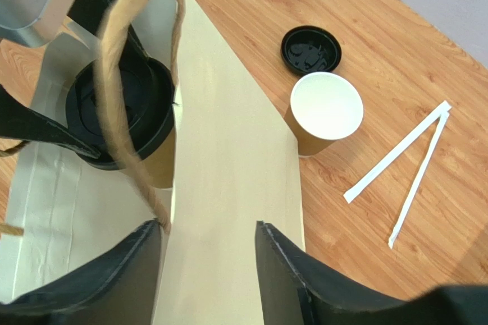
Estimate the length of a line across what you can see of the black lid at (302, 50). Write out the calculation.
Physical size: about 8.8 cm
Edge pixels: (281, 53), (339, 45)
Apparent size = sqrt((339 - 281)^2 + (53 - 45)^2) = 59 px
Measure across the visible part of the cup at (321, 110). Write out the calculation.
Physical size: about 8.8 cm
Edge pixels: (304, 75), (337, 140)
Apparent size = sqrt((337 - 304)^2 + (140 - 75)^2) = 73 px
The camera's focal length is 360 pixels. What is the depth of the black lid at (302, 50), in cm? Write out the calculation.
Depth = focal length * physical size / apparent size = 360 * 8.8 / 59 = 53.7 cm
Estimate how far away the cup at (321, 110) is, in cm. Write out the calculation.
Depth = focal length * physical size / apparent size = 360 * 8.8 / 73 = 43.4 cm
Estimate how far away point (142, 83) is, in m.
0.241
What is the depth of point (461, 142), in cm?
53.4
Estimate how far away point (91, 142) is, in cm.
24.3
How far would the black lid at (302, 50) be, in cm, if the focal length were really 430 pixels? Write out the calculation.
Depth = focal length * physical size / apparent size = 430 * 8.8 / 59 = 64.1 cm
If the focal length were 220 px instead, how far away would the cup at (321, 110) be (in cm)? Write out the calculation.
Depth = focal length * physical size / apparent size = 220 * 8.8 / 73 = 26.5 cm
